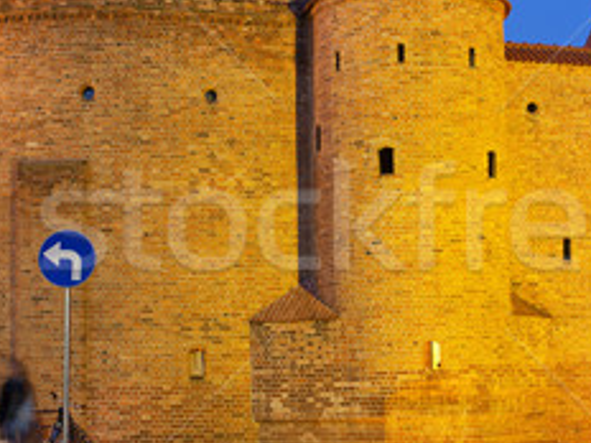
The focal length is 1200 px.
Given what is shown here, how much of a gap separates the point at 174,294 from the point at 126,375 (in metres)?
1.80

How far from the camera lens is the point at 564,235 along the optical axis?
23.3 m

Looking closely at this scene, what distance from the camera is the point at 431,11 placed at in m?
21.1

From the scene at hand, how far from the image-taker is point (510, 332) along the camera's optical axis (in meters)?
21.9

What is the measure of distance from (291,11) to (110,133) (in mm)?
4363

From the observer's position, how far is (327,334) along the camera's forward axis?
21106 millimetres

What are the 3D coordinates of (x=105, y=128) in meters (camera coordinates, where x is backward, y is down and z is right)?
(-24.00, -1.83, -3.72)

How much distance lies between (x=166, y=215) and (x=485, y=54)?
6984mm

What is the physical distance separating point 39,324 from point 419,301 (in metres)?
7.71

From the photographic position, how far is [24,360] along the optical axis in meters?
23.2

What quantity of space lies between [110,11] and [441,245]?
8.46 metres

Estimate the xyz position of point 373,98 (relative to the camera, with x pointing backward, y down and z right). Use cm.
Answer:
(-2103, -217, 137)

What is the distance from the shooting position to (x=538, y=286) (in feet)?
75.8

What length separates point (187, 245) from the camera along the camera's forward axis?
23781mm

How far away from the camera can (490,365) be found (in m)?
21.2

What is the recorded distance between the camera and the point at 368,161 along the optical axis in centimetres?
2096

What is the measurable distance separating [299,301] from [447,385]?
3.10 m

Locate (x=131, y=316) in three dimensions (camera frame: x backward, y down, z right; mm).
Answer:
(-23429, 1838, -3144)
